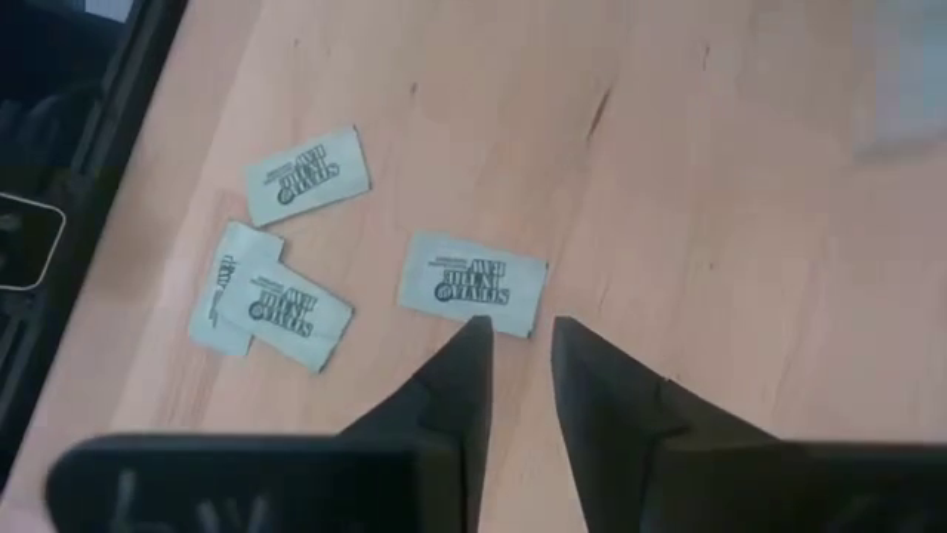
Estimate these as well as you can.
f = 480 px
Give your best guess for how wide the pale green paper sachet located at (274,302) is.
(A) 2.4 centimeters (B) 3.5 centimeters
B
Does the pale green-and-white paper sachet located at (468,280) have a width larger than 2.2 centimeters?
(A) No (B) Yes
B
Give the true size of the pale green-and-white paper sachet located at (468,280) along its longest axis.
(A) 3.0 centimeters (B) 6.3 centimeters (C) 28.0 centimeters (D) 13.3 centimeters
B
